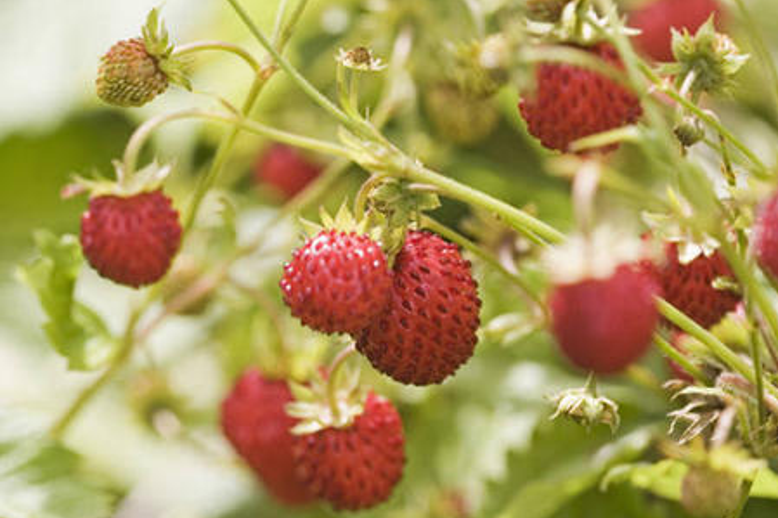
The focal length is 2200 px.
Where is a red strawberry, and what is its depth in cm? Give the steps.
Pixel: (425, 314)
Opposite edges: (406, 383), (444, 241)
Span in pixels = √((444 − 406)² + (383 − 241)²) = 147 px
Real span ≈ 1.4 cm
Depth = focal length × real span ÷ span in pixels = 2200 × 1.4 ÷ 147 = 21.0 cm
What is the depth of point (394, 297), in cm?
21.5
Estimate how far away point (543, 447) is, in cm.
26.5
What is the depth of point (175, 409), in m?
0.293
